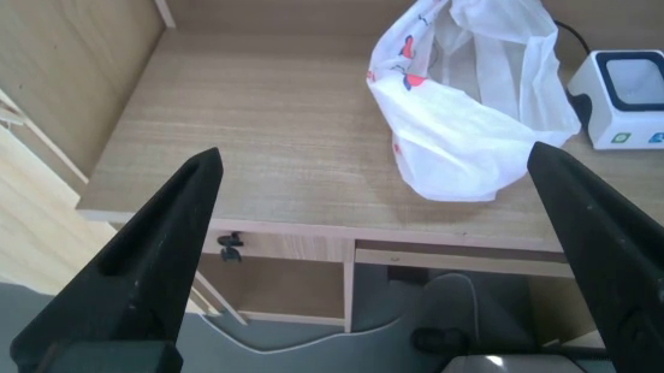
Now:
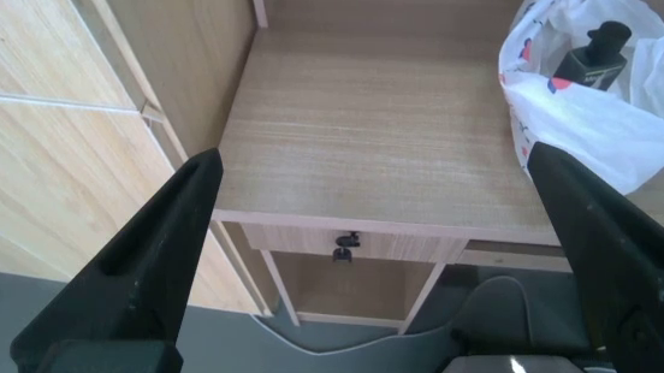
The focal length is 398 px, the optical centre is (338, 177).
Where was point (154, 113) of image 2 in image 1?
[11, 115]
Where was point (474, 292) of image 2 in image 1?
[425, 290]
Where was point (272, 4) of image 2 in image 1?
[182, 4]
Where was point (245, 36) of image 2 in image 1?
[151, 36]
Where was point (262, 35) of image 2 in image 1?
[169, 35]
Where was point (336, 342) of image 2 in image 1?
[282, 340]
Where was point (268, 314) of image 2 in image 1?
[216, 313]
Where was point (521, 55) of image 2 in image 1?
[401, 53]
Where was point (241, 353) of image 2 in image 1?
[187, 352]
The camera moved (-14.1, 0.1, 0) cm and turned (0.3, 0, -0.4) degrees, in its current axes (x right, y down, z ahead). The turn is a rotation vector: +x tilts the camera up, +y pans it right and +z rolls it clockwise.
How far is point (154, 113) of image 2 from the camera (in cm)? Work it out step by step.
Same point in image 1: (11, 115)
Lens distortion: small
With the camera's turn undone = (11, 115) rotated by (-0.3, 0, 0.4) degrees = (12, 115)
Parallax in x = 12 - 154 = -142 px
Pixels from centre = 12 - 338 = -326 px
Depth = (focal length · move right - pixels from centre · move ahead) / parallax = (398 · (-14.1) - (-326) · 0) / (-142) = (-5611.8 - 0) / (-142) = -5611.8 / (-142) = 39.5 cm
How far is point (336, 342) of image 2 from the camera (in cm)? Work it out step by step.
Same point in image 1: (282, 340)
Lens distortion: small
With the camera's turn undone = (282, 340) rotated by (-0.3, 0, 0.4) degrees = (281, 342)
Parallax in x = 281 - 336 = -55 px
Pixels from centre = 281 - 338 = -57 px
Depth = (focal length · move right - pixels from centre · move ahead) / parallax = (398 · (-14.1) - (-57) · 0) / (-55) = (-5611.8 - 0) / (-55) = -5611.8 / (-55) = 102.0 cm
